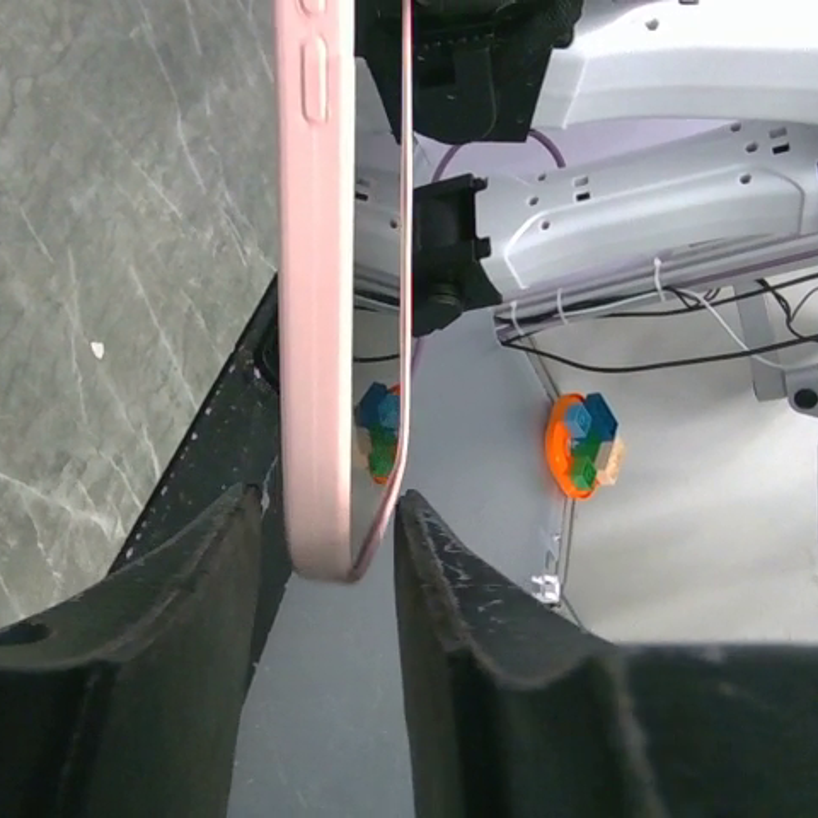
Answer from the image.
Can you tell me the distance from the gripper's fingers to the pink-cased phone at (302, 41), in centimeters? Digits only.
8.4
